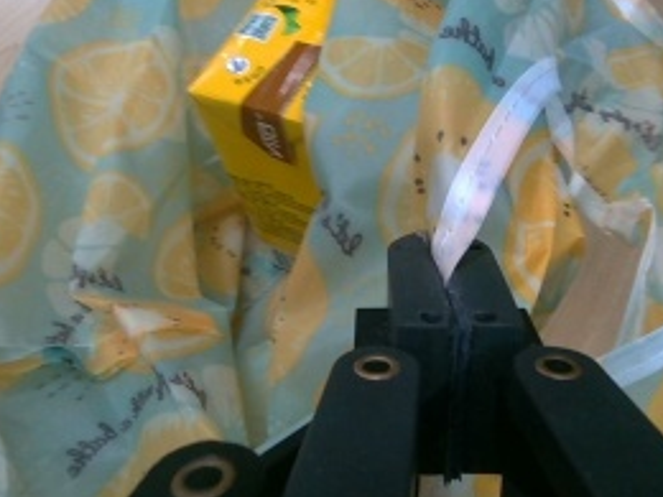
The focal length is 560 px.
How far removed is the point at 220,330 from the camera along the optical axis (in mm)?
210

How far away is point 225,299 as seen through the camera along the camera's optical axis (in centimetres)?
23.4

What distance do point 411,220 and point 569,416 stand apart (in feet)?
0.260

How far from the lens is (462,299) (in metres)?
0.087

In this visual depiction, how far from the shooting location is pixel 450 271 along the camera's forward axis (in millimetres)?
99

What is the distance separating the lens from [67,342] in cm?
20.9

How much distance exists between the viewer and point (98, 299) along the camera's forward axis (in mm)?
203

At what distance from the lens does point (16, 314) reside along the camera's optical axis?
0.206 meters

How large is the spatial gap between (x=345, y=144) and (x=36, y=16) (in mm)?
280

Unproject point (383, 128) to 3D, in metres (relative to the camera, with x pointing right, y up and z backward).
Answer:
(0.014, 0.031, -0.142)

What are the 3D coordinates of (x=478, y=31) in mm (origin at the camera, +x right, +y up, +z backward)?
(32, 47, -116)

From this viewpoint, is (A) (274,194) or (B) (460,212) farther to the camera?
(A) (274,194)

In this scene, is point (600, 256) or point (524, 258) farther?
point (600, 256)

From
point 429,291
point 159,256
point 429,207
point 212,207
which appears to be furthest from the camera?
point 212,207

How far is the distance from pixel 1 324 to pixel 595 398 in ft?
0.668

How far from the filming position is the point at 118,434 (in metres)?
0.201

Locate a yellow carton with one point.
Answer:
(271, 95)

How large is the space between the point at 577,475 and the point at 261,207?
169 mm
